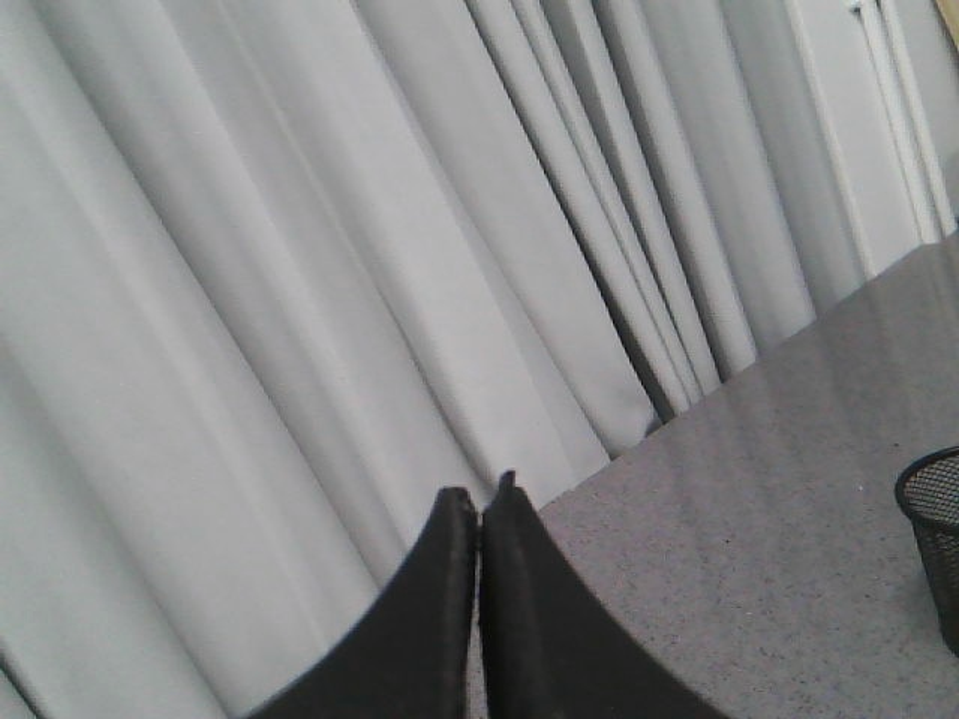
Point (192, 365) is 11.6 inches above the table.
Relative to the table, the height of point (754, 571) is 0.0 inches.
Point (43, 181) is 18.3 inches above the table.
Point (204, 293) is 13.5 inches above the table.
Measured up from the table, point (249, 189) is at 16.1 inches.
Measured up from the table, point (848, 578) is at 0.0 inches.
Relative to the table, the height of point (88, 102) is 20.2 inches.
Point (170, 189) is 17.0 inches above the table.
